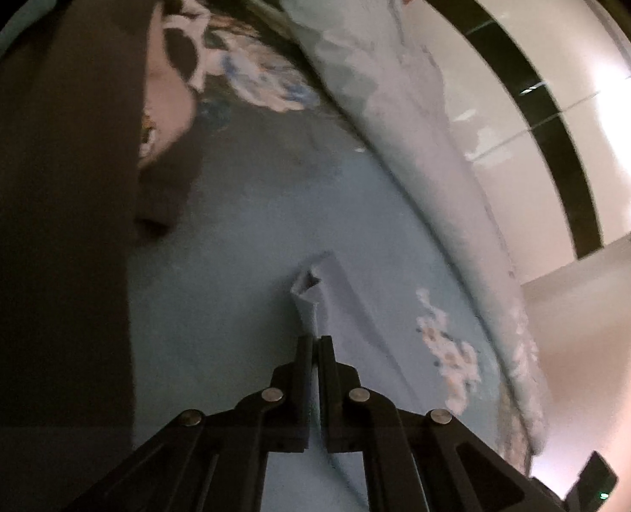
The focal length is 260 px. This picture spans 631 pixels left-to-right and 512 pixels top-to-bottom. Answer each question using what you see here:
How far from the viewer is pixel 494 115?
109.2 cm

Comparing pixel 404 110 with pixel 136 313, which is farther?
pixel 404 110

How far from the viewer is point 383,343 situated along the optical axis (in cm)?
21.8

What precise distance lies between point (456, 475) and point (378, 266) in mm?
230

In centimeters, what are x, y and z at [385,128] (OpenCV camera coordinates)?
(10.5, -19.3, 35.4)

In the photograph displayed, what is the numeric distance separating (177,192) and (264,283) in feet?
0.252

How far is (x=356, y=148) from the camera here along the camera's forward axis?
1.139 feet

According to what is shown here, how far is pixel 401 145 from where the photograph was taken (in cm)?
36.1

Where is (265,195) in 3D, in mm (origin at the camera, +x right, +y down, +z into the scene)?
(-38, -47, 196)

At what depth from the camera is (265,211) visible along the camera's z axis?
0.189m

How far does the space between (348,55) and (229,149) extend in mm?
275

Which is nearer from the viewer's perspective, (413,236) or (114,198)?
(114,198)

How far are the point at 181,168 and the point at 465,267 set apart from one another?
0.450 meters

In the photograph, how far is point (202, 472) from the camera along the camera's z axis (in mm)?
47

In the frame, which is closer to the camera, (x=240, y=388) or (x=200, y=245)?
(x=240, y=388)

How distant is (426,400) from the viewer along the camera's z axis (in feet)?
0.766

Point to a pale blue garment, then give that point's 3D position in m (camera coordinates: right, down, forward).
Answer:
(238, 314), at (-0.043, 0.033, 0.141)

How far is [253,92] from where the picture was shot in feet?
0.817
